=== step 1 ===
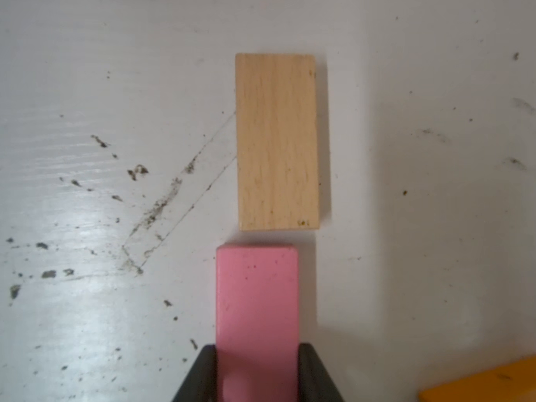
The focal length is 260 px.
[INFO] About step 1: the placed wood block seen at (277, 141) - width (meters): 0.029
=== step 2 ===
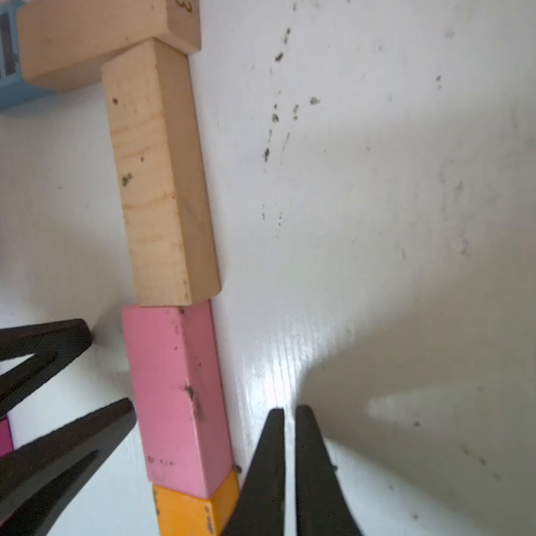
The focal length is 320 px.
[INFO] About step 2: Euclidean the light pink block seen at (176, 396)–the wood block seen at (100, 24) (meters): 0.116
